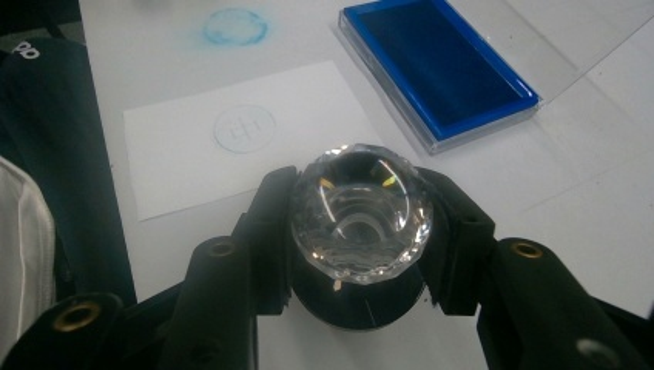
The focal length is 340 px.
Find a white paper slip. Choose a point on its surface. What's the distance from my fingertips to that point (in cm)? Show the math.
Where the fingertips would meet: at (352, 204), depth ≈ 11.2 cm
White paper slip: at (210, 139), depth ≈ 20.9 cm
Ahead = object depth - fingertip depth = 20.9 - 11.2 = 9.7 cm
Right of the fingertips ≈ -8.1 cm
Down from the fingertips ≈ -3.5 cm
Total distance = √(ahead² + right² + down²) = √(9.7² + (-8.1)² + (-3.5)²) = 13.1 cm
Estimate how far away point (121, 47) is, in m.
0.24
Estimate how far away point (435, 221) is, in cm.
8.6
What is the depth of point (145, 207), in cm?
18.4
